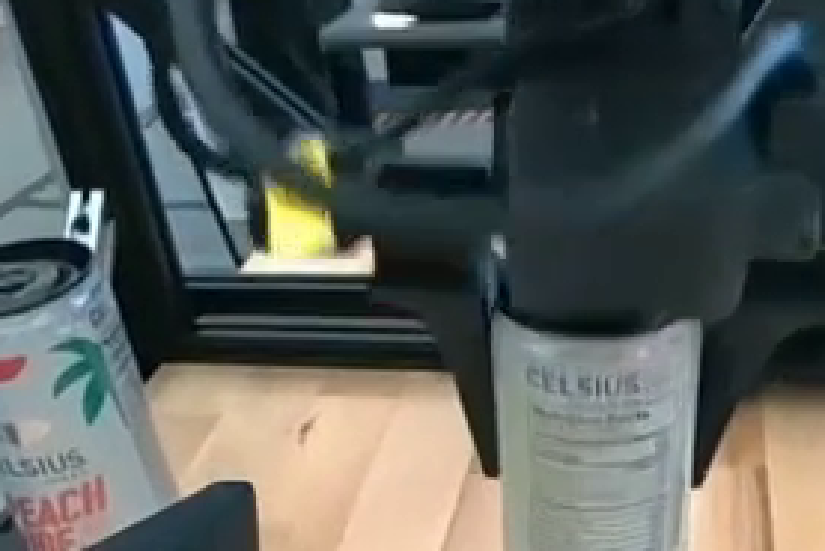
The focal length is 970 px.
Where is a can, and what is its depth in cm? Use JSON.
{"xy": [591, 388], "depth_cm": 24.9}
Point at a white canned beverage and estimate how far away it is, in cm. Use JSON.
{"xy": [22, 308], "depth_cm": 30.4}
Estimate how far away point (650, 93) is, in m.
0.20
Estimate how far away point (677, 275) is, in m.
0.20
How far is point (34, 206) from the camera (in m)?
2.70
